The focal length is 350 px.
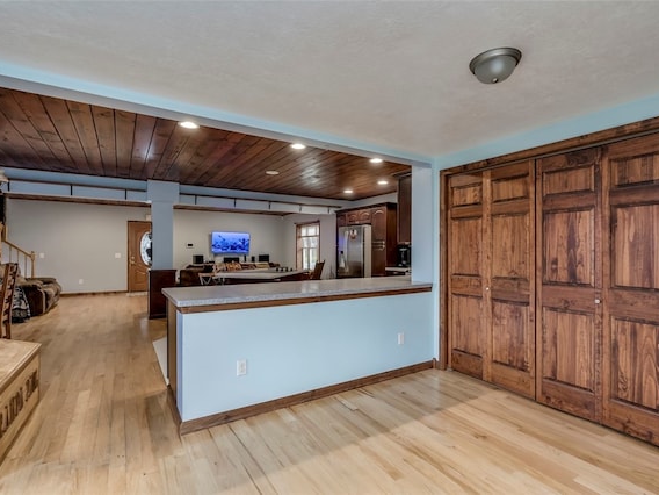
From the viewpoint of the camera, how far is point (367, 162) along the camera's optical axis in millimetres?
4383

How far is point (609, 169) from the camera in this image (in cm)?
240

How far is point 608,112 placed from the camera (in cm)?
239

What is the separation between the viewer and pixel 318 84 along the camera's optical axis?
209cm

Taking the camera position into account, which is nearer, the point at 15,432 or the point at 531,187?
the point at 15,432

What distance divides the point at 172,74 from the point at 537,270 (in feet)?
9.70

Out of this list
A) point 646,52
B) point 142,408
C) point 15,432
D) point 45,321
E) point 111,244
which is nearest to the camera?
point 646,52

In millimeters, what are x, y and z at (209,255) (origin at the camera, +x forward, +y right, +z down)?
(10507, -3537, 220)

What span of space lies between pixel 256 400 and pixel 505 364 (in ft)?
7.05

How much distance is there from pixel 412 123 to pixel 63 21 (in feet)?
7.03

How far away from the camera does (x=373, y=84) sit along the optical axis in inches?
81.8

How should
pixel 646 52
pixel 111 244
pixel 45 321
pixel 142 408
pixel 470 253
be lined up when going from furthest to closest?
pixel 111 244, pixel 45 321, pixel 470 253, pixel 142 408, pixel 646 52

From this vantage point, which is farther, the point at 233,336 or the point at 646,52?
the point at 233,336

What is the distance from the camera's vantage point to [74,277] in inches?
355

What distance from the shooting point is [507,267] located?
3.07 m

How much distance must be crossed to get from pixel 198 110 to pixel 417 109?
1.51m

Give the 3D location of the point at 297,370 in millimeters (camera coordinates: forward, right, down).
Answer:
(2885, -258, 1000)

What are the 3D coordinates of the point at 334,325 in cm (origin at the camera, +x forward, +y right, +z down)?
(308, 5, 69)

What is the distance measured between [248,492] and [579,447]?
204 cm

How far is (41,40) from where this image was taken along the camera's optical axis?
1.68 meters

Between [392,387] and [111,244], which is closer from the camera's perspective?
[392,387]

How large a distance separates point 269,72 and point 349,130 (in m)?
1.08

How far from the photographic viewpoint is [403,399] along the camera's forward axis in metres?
2.95
